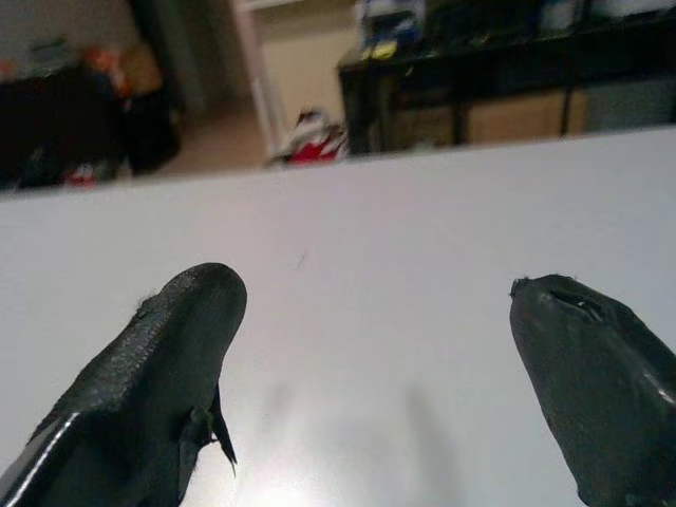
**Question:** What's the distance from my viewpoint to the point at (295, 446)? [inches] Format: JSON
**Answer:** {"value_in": 9.0}

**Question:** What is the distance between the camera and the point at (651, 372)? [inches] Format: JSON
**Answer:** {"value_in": 2.5}

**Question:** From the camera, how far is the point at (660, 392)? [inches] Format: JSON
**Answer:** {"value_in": 2.4}

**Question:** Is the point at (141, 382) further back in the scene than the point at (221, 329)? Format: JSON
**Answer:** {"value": false}

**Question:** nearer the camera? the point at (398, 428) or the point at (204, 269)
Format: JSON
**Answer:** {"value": "point at (204, 269)"}

